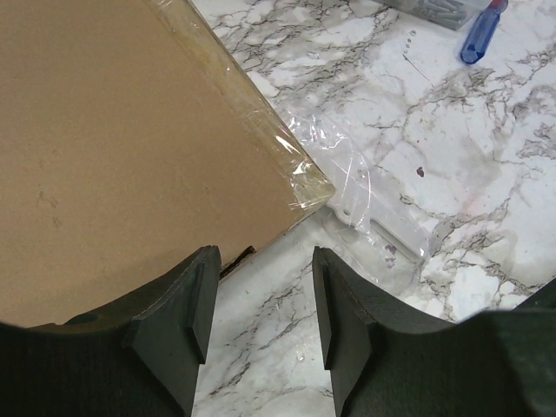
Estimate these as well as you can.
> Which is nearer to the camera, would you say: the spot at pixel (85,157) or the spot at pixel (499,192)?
the spot at pixel (85,157)
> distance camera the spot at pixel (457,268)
28 cm
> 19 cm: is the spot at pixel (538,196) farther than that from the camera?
yes
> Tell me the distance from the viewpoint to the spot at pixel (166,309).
8 cm
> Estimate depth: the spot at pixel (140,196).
17 cm
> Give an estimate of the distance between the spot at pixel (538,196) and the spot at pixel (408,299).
19 cm
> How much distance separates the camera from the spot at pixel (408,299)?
26 cm
